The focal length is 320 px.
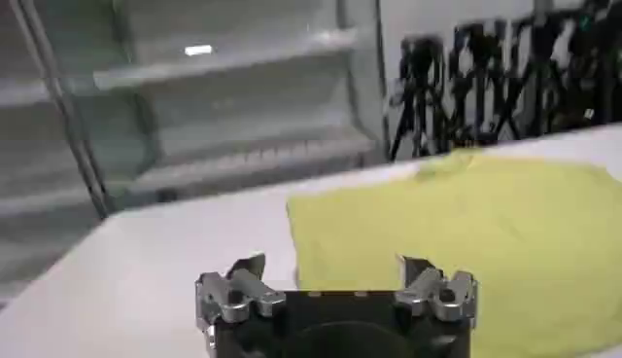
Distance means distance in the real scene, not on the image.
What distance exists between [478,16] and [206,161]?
145.9cm

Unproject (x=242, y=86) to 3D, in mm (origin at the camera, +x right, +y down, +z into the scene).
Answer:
(-303, -423, 1397)

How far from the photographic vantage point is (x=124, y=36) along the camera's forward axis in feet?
4.267

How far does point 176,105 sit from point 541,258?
4.630 ft

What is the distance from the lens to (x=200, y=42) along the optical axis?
1343 millimetres

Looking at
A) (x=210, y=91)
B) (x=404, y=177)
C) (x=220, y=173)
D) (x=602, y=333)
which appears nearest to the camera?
(x=602, y=333)

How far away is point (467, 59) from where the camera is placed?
123.6cm

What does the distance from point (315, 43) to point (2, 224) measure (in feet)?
5.340

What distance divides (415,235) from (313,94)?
112.4 centimetres

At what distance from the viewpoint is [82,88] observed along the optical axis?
0.973 metres

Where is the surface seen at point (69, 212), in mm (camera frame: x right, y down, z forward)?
(-1118, 135, 1466)

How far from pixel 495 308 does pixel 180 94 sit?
1408 millimetres

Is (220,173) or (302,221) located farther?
(220,173)

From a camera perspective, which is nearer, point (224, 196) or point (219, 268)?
point (219, 268)

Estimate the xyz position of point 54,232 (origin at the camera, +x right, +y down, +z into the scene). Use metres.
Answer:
(-1.206, 0.234, 1.492)

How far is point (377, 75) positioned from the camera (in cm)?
107.9

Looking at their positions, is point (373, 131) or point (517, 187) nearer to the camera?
point (517, 187)

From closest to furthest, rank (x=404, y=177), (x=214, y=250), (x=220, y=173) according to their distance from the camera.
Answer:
(x=214, y=250) < (x=404, y=177) < (x=220, y=173)

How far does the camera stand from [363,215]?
49.7 cm

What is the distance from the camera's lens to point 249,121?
1.446 meters

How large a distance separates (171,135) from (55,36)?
567 millimetres

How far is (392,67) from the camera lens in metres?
1.582

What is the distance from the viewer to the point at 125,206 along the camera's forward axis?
1087 millimetres
